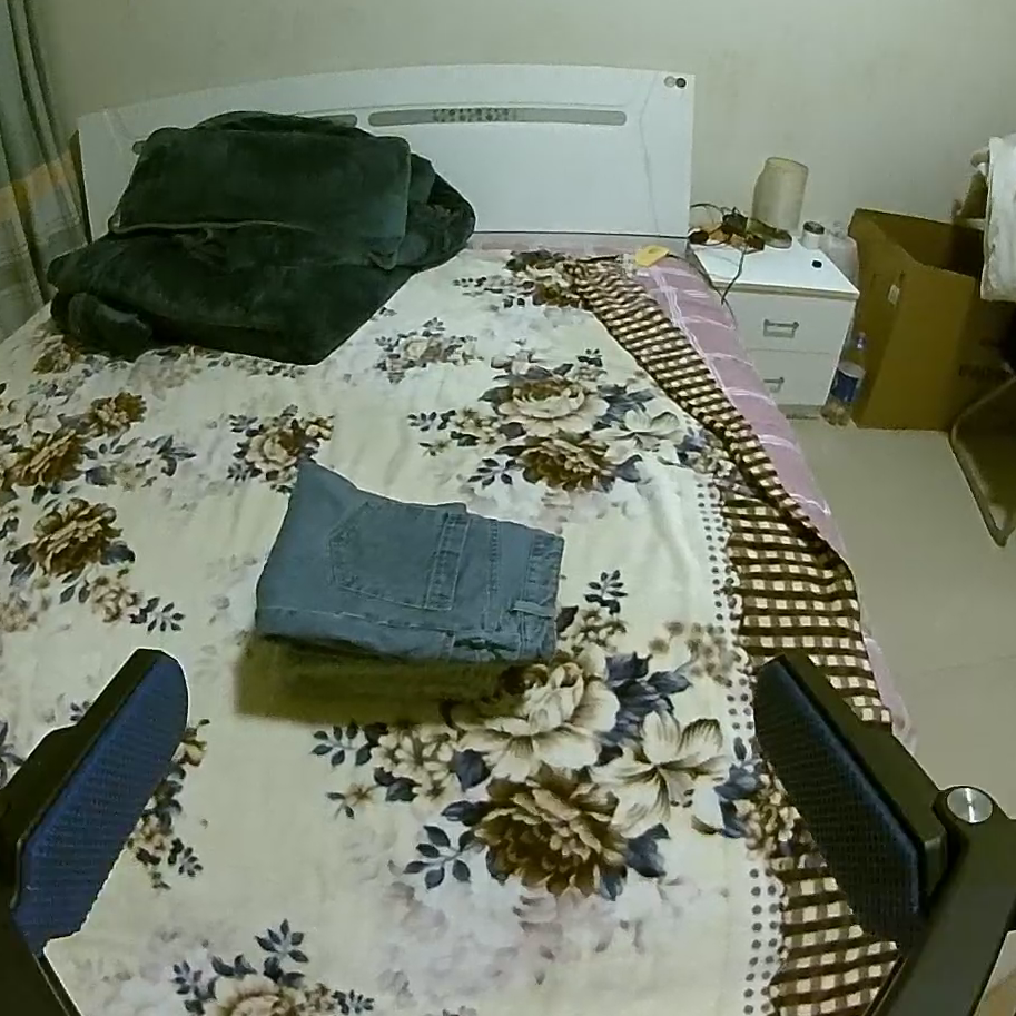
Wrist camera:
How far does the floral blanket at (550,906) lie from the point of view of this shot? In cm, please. 55.4 cm
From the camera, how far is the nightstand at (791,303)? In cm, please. 164.7 cm
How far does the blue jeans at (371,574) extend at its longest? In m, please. 0.308 m
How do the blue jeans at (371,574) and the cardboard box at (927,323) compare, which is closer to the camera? the blue jeans
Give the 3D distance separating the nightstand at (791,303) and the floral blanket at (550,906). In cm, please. 159.0 cm
